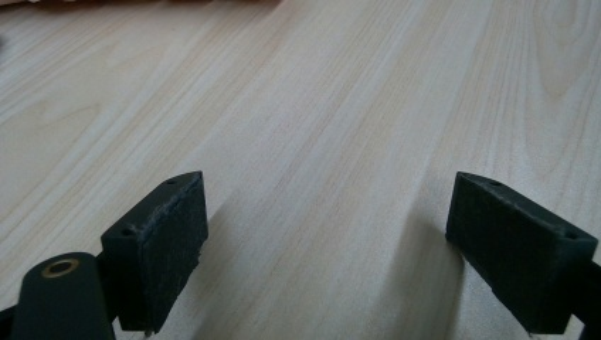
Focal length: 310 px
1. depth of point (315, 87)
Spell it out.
thirteen centimetres
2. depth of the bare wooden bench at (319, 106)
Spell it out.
thirteen centimetres
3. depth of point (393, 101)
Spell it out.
thirteen centimetres
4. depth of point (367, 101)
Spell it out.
thirteen centimetres
